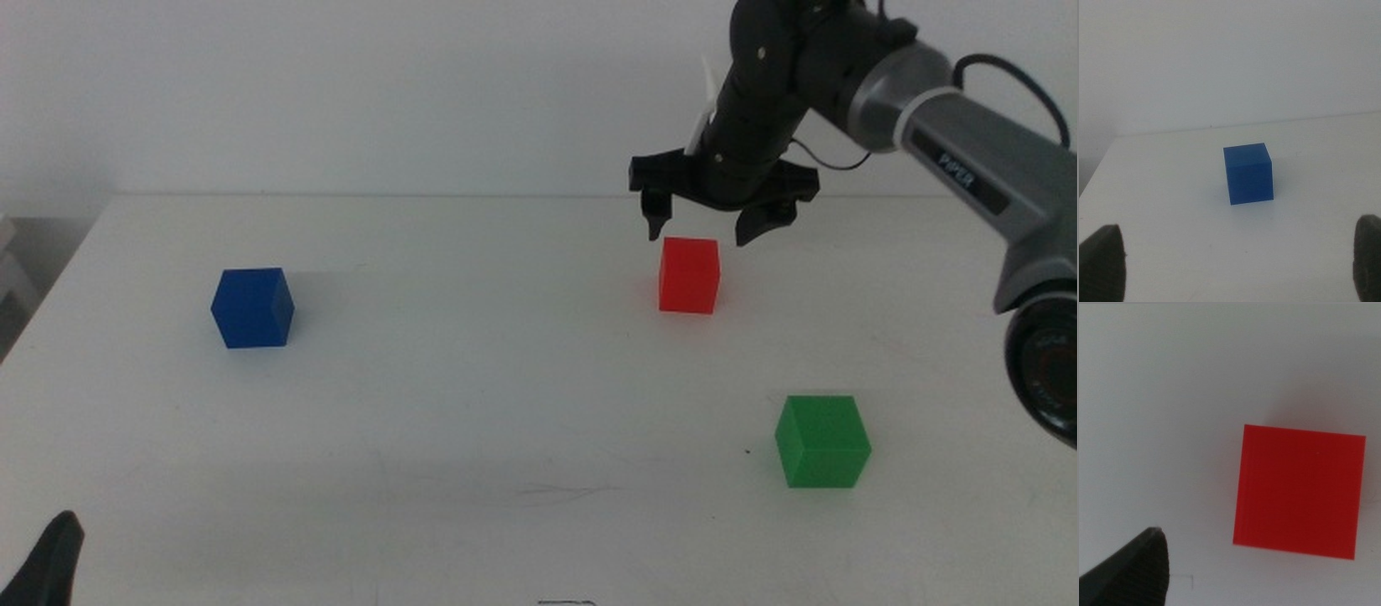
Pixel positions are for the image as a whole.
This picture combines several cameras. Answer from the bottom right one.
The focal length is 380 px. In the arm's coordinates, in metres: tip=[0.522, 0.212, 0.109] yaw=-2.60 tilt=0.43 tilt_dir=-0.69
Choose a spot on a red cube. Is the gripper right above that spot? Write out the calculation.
Red cube: pixel (1299, 491)
Spot straight below the gripper: (1291, 536)
Gap right in the image ≈ 0.003 m
Gap up in the image ≈ 0.019 m
Image right, in the arm's axes = (cos(yaw), sin(yaw)) = (cos(-2.60), sin(-2.60)) = (-0.857, -0.516)
Image up, in the arm's axes = (-sin(yaw), cos(yaw)) = (0.516, -0.857)
Move = gap right × image right + gap up × image up = 0.003 × (-0.857, -0.516) + 0.019 × (0.516, -0.857) = (0.007, -0.018) m
Target = tip + move = (0.522, 0.212) + (0.007, -0.018) = (0.529, 0.194) m
Distance to move = √(0.007² + (-0.018)²) = 0.019 m
Lined up (within 0.02 m)? 0.019 < 0.02, so yes
